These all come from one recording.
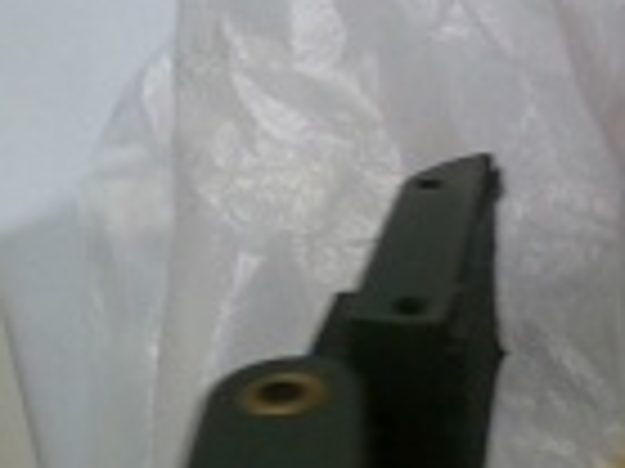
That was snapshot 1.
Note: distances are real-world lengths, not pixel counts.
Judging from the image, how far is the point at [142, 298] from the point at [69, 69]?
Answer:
6.4 cm
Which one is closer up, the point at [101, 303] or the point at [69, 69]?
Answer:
The point at [101, 303]
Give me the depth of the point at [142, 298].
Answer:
18.8 cm
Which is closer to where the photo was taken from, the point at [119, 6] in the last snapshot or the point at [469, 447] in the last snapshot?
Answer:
The point at [469, 447] in the last snapshot
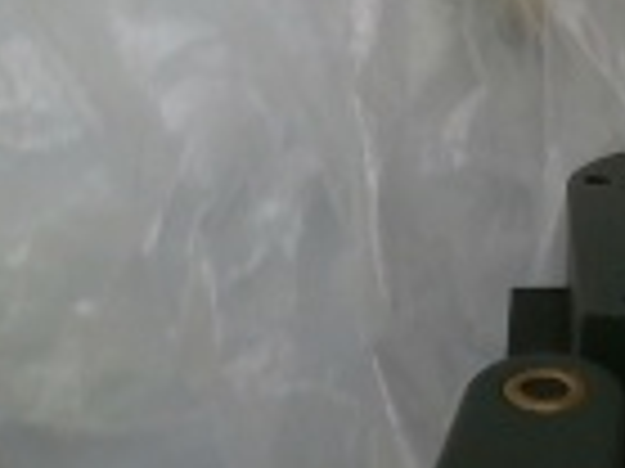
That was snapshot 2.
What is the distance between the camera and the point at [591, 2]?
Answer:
10.4 cm
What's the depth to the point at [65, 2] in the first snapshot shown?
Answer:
23.8 cm
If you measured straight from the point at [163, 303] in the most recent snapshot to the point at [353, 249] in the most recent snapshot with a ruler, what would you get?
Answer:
2.5 cm
